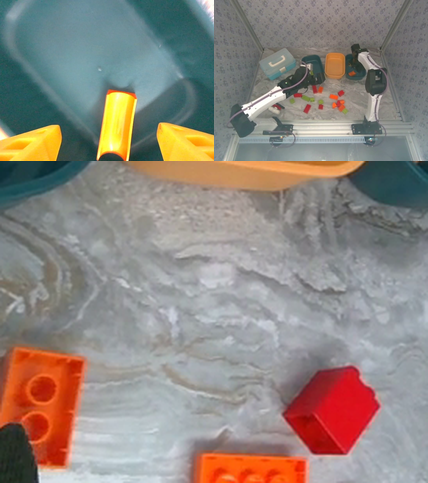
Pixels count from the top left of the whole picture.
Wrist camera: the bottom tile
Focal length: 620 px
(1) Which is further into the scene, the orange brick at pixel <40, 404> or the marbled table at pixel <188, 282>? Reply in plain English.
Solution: The marbled table is further.
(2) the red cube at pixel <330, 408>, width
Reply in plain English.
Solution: I'd say 42 mm.
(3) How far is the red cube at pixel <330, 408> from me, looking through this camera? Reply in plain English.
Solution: That's 335 mm.
